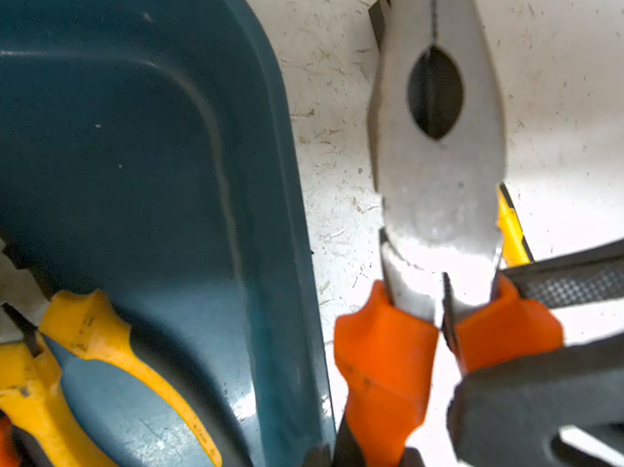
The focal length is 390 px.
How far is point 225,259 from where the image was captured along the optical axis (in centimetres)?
18.3

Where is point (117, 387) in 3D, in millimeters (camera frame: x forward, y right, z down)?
(174, -80, 61)

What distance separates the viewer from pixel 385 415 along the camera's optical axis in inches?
2.93

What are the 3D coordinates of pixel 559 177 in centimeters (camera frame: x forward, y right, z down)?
(24.2, 16.6, -3.5)

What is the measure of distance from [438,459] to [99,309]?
19.7 centimetres

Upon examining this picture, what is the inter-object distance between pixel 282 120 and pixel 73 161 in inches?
3.66

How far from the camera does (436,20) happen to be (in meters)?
0.068

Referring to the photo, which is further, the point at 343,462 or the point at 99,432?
the point at 99,432

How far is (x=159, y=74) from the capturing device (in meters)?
0.171

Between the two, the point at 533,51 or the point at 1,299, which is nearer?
the point at 1,299

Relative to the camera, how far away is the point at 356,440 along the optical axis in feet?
0.257

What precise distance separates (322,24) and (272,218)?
0.346 ft

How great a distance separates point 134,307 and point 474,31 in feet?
0.526

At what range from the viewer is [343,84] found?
197 mm

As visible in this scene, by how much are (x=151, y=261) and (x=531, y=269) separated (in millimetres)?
149

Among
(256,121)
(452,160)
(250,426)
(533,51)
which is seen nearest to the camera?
(452,160)

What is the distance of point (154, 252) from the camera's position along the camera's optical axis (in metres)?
0.175

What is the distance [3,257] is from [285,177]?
0.102 m

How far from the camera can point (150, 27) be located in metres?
0.154

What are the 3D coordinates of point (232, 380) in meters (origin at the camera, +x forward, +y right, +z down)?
(0.187, -0.036, 0.064)

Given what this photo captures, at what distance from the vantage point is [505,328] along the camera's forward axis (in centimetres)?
7.1

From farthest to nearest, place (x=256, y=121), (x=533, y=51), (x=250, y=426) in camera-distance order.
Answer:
(x=533, y=51) > (x=250, y=426) > (x=256, y=121)

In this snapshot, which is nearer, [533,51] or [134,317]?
[134,317]
